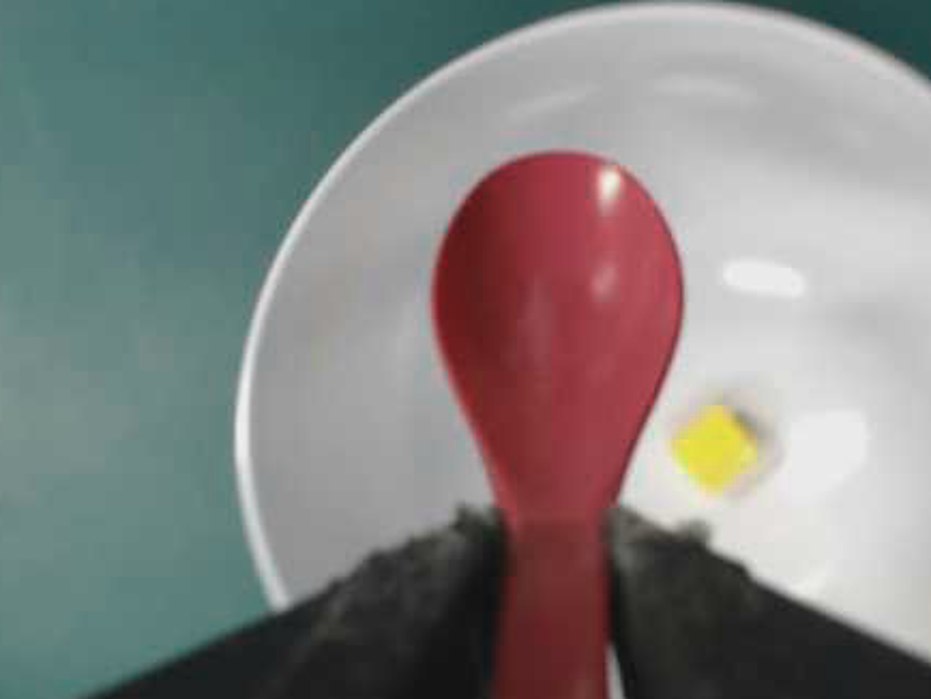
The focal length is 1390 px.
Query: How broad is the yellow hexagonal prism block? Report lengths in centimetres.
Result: Close to 1.8 centimetres.
